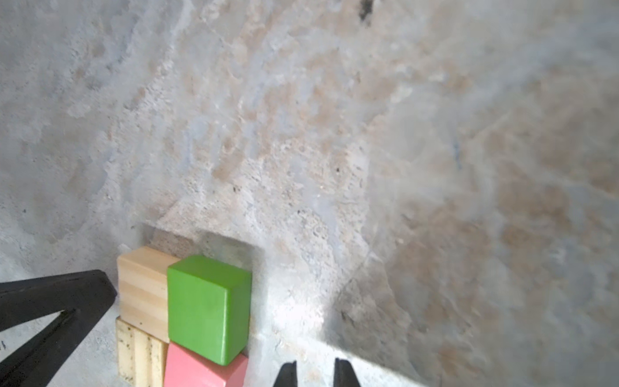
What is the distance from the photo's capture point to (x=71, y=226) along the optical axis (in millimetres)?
164

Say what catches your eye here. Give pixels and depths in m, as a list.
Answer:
- green block [208,309]: 0.107 m
- pink block [204,386]: 0.115 m

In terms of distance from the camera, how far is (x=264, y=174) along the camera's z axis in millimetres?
109

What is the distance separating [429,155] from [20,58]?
207mm

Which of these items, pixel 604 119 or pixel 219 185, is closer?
pixel 604 119

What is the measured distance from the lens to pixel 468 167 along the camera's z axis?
81 millimetres

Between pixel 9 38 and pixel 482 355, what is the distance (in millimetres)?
253

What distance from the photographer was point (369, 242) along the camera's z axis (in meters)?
0.10

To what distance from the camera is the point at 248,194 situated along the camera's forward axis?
11.3 cm

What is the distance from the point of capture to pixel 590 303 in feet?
0.24

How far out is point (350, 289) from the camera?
100mm

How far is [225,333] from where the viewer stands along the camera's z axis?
0.11 m

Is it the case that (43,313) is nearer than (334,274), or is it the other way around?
(334,274)

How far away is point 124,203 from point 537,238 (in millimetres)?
162

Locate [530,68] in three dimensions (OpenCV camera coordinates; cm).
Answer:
(5.4, -2.8, 7.3)

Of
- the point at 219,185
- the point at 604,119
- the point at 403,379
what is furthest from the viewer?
the point at 219,185

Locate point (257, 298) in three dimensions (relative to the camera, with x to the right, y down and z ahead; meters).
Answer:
(-0.021, 0.040, 0.117)

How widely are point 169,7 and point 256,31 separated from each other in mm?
40
